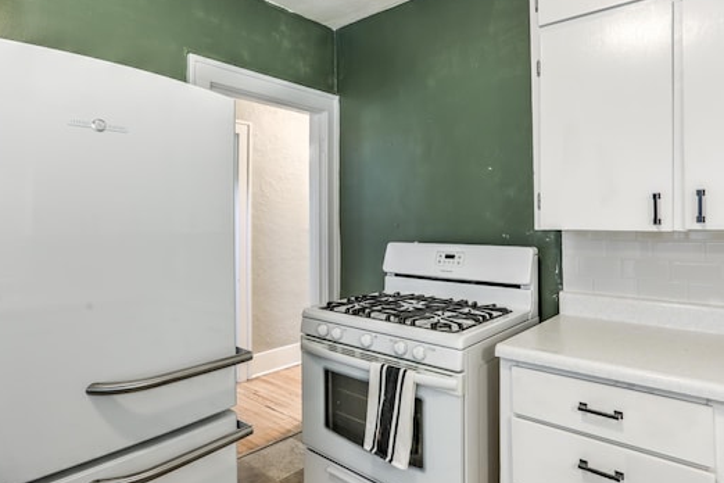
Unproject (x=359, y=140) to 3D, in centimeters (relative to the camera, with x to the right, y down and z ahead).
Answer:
(-1, -60, 271)

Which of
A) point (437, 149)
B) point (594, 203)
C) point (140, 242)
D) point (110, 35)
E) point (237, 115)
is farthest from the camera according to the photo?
point (237, 115)

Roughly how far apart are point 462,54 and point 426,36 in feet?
0.86

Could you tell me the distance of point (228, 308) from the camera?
4.74ft

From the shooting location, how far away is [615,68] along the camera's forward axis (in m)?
1.45

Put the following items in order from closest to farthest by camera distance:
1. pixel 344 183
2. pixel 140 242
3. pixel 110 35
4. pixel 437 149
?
pixel 140 242
pixel 110 35
pixel 437 149
pixel 344 183

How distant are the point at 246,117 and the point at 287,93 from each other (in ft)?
3.91

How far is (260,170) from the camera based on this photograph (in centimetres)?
373

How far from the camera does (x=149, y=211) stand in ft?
4.07

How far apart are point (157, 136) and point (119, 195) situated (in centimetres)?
19

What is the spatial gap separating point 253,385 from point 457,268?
2.12 metres

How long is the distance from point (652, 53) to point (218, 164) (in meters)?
1.38

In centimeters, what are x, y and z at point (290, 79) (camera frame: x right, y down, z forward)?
(-40, -91, 257)

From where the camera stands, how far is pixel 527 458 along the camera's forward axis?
142cm

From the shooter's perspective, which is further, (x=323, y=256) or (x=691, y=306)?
(x=323, y=256)

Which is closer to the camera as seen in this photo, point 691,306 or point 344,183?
point 691,306

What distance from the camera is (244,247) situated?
3608 millimetres

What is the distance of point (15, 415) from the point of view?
3.46ft

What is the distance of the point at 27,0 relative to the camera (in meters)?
1.70

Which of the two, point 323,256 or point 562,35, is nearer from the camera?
point 562,35

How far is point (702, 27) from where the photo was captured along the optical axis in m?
1.30

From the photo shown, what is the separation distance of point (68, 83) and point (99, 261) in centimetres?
43

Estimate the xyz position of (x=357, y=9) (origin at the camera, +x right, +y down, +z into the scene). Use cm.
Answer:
(-3, -130, 254)
